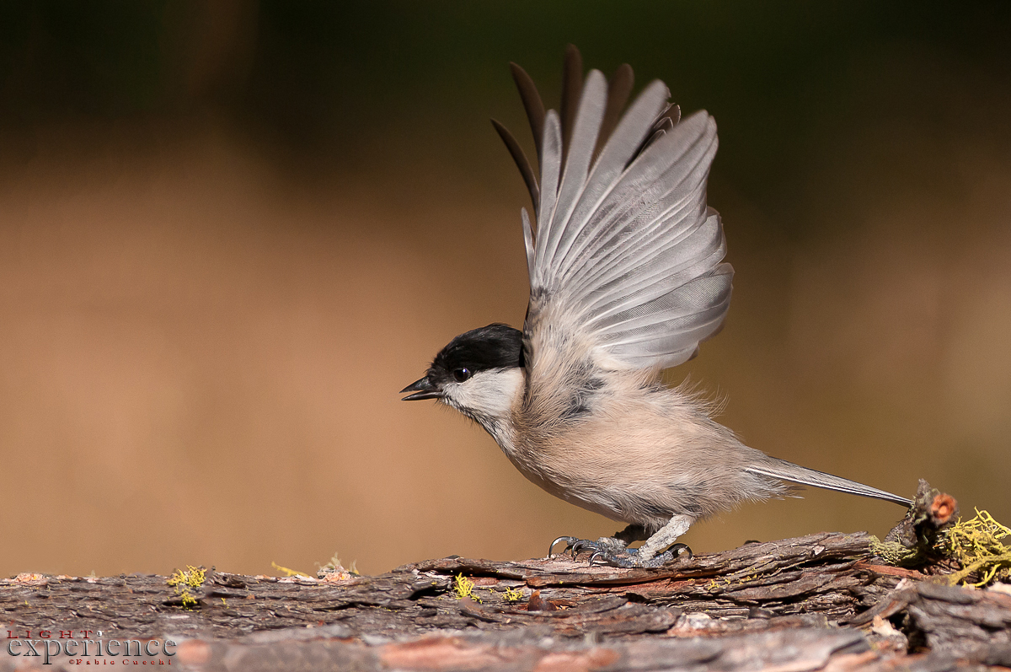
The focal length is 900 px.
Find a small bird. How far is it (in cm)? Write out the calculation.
Position in the image: (616, 325)
Endpoints: (575, 50), (640, 564)
Apparent span = √((640 - 575)² + (564 - 50)²) = 518 px
Real span ≈ 11.0 cm
Distance = focal length × real span / apparent span = 900 × 11.0 / 518 = 19.1 cm
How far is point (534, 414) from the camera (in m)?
0.195
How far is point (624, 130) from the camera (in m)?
0.174
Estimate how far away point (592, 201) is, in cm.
17.9
